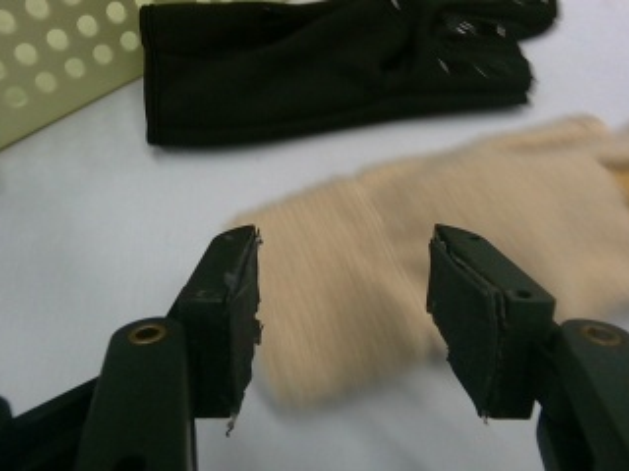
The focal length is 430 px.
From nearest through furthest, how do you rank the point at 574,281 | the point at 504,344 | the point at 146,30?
the point at 504,344 → the point at 574,281 → the point at 146,30

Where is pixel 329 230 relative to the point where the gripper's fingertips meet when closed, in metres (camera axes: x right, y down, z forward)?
(-0.002, -0.010, 0.038)

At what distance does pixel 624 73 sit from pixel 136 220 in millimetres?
242

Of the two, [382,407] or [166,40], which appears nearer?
[382,407]

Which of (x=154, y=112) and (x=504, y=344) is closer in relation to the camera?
(x=504, y=344)

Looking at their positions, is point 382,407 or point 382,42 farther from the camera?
point 382,42

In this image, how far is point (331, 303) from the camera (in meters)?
0.14

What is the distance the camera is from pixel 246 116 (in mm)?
197

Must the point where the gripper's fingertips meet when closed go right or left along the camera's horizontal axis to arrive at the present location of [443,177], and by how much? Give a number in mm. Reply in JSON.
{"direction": "right", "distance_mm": 38}

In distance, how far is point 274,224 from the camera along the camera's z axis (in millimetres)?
156

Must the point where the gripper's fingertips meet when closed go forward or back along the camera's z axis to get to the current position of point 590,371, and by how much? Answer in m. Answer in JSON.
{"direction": "back", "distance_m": 0.053}

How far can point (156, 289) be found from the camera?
0.546 feet

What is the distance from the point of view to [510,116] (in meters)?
0.20

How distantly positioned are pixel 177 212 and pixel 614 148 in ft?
0.57

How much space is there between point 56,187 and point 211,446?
13.8 cm

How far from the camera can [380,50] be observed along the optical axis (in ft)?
0.68

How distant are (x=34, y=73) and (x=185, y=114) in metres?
0.07

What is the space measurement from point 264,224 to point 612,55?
0.20 m

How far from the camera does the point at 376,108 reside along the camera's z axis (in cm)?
20.3

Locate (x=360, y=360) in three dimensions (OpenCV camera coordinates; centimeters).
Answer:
(1.4, 3.8, 12.9)

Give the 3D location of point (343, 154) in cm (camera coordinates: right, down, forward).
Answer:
(1.3, -3.7, 19.5)

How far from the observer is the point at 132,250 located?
0.18 metres

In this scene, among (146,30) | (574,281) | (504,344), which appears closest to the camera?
(504,344)

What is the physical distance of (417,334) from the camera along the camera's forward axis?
0.13 meters

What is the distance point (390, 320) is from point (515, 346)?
0.200ft

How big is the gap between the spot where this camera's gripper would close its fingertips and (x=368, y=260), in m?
0.03

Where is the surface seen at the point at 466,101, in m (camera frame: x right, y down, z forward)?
(0.072, -0.064, 0.202)
